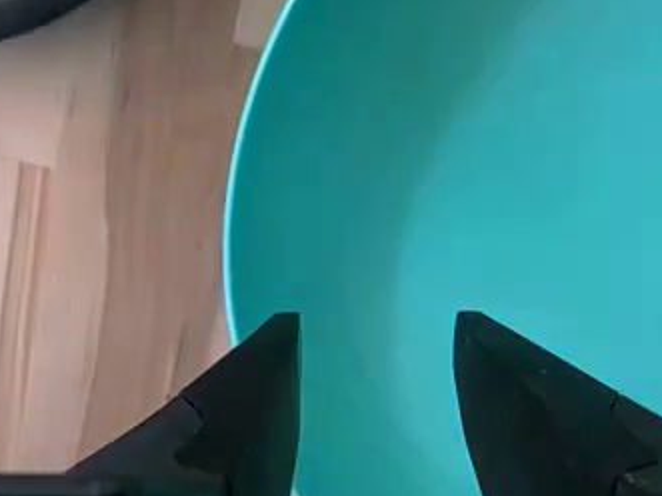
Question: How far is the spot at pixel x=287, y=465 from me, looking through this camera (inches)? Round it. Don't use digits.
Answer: three inches

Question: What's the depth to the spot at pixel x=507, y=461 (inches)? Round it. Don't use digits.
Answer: three inches

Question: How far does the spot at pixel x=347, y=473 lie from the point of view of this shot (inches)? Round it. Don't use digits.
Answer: seven inches

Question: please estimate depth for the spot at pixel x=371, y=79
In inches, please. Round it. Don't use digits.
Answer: seven inches

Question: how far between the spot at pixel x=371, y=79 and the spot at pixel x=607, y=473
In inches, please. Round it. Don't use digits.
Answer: five inches

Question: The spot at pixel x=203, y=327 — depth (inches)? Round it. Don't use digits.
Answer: eight inches

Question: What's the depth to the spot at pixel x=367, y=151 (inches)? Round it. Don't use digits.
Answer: seven inches

